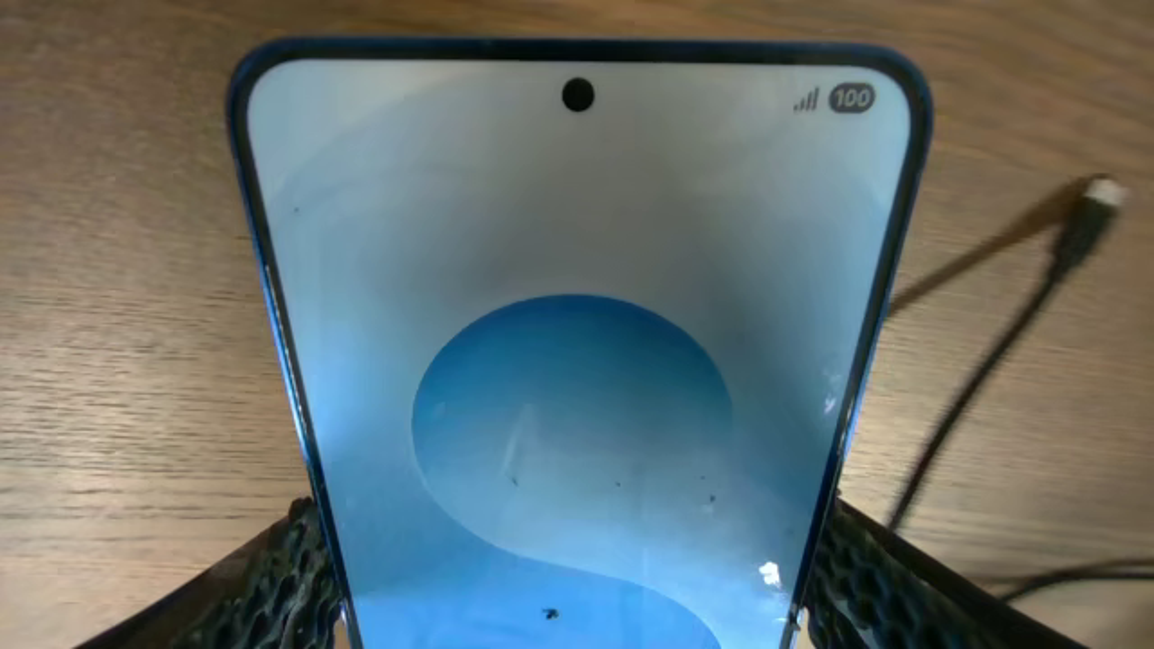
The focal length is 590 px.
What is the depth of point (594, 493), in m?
0.080
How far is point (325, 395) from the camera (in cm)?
7.4
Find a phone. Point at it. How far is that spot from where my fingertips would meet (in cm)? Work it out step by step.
Where the fingertips would meet: pixel (572, 533), depth ≈ 9.5 cm
Phone: pixel (579, 224), depth ≈ 6.6 cm
Forward = object depth - fingertip depth = 6.6 - 9.5 = -2.9 cm
Right of the fingertips ≈ 0.1 cm
Down from the fingertips ≈ -4.5 cm
Distance = √(forward² + right² + down²) = √((-2.9)² + 0.1² + (-4.5)²) = 5.4 cm
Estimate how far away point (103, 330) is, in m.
0.165
